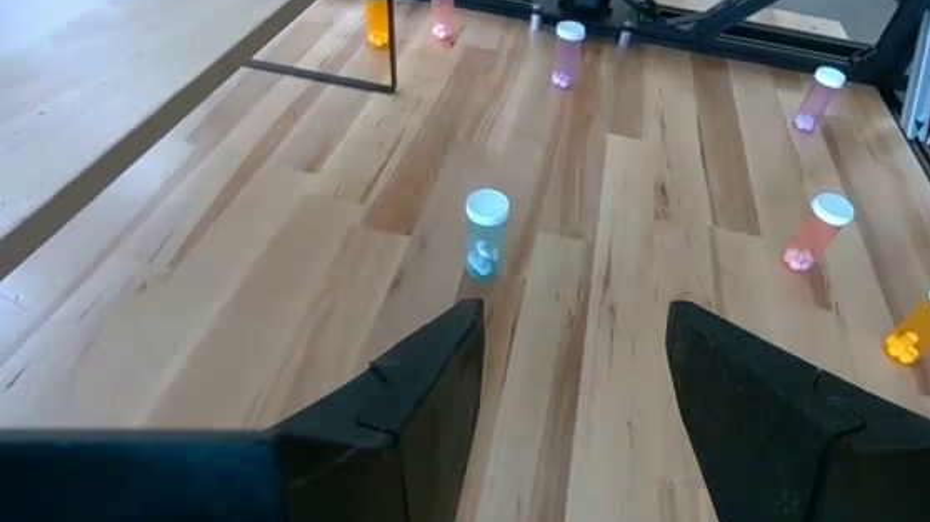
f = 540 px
fingertip-to-pink bottle near (830, 214) lateral offset	Right by 7.5 in.
gripper advance needed to reach the pink bottle near (830, 214)	10.1 in.
